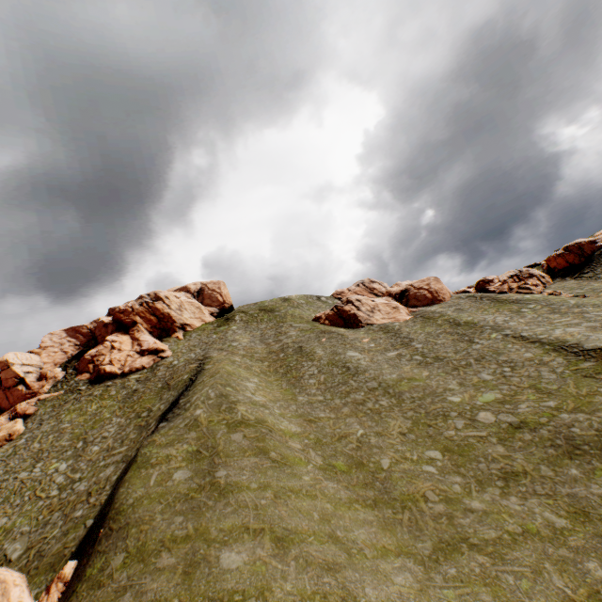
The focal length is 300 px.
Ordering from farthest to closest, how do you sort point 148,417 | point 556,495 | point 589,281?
point 589,281, point 148,417, point 556,495

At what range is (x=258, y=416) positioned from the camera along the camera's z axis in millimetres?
25594

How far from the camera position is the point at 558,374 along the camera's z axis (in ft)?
82.9

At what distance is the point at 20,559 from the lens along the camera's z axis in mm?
22109

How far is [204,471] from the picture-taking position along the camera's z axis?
774 inches

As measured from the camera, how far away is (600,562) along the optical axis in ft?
42.2

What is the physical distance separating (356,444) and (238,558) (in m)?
12.2

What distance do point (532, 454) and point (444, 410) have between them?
6743mm

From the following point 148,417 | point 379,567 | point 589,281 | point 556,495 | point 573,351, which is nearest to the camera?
point 379,567

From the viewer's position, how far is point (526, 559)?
13617mm

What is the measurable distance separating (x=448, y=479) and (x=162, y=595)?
642 inches

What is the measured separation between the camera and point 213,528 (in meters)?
15.2

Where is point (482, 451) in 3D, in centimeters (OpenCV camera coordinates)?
(1225, 1015, 2036)

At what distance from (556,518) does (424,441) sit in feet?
27.2

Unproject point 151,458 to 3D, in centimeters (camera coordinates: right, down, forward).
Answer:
(-1070, 1130, 2159)

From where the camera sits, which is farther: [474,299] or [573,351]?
[474,299]

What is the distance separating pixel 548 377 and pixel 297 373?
81.0 ft

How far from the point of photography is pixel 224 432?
23453 millimetres

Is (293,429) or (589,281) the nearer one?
(293,429)

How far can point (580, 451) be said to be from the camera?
1811cm

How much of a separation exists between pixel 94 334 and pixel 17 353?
11.5m

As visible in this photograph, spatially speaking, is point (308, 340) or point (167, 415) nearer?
point (167, 415)

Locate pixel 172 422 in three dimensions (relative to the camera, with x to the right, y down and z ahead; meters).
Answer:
(-11.14, 10.57, 26.11)
